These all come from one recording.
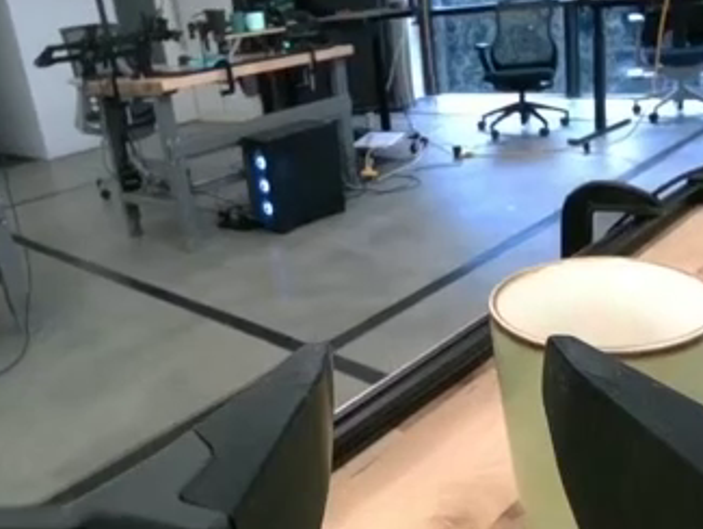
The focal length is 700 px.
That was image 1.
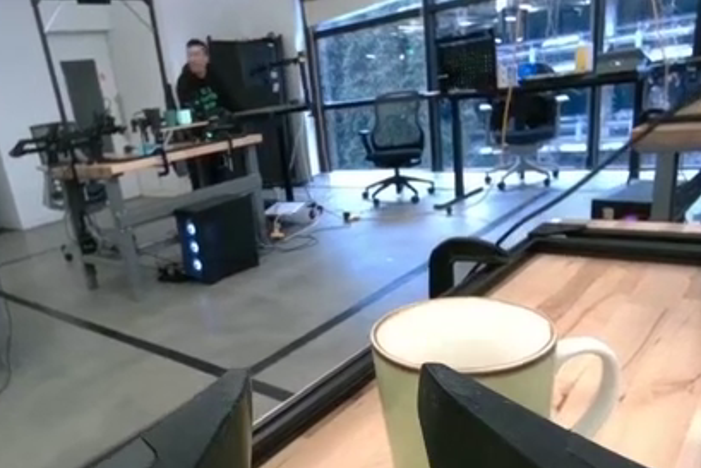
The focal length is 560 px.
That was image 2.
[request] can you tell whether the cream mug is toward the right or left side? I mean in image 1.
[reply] right
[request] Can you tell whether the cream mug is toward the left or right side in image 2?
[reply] right
